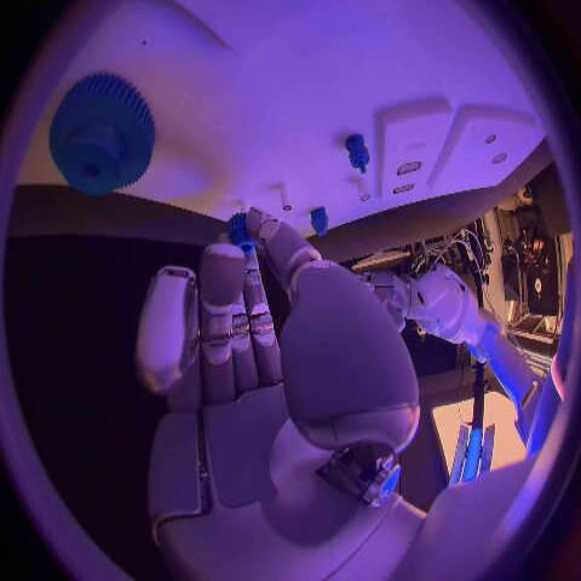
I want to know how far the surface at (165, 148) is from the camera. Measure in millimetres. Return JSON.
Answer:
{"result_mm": 65}
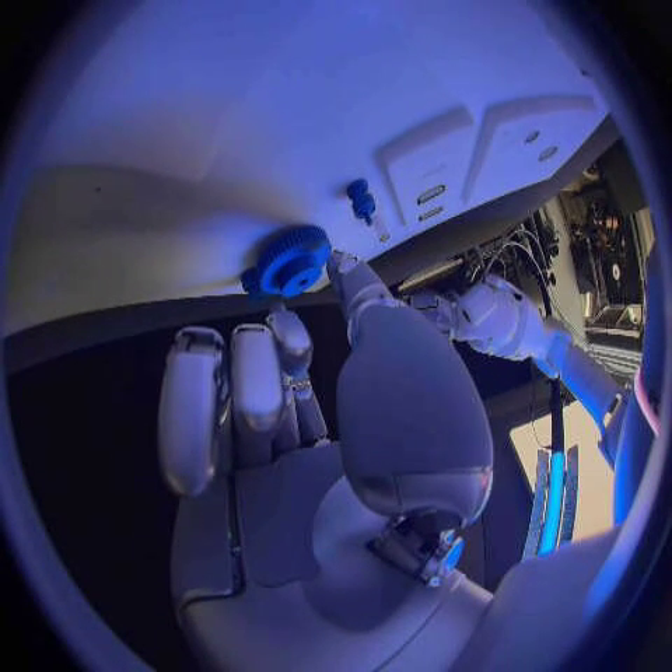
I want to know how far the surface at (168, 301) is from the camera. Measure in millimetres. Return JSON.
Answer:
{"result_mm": 122}
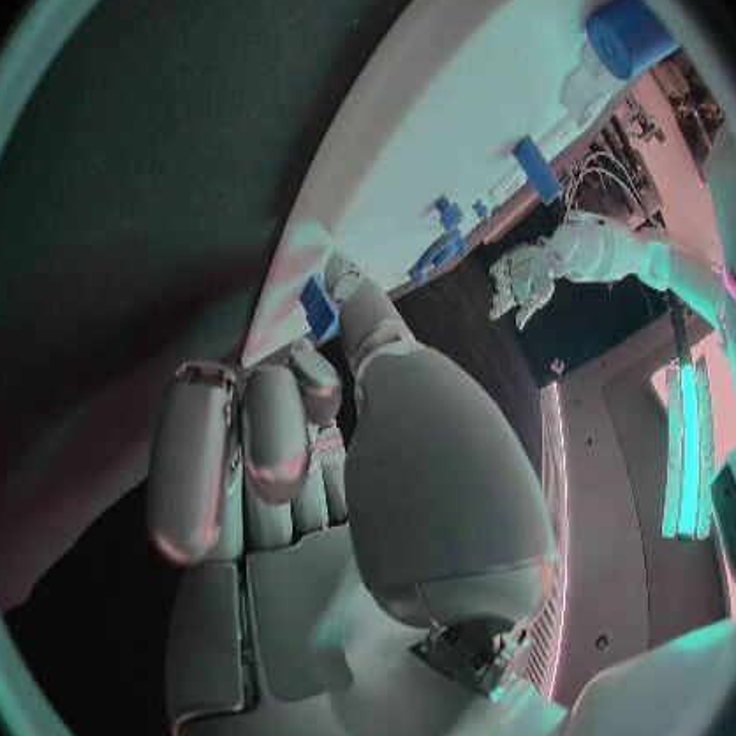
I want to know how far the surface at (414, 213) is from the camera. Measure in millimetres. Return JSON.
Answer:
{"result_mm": 117}
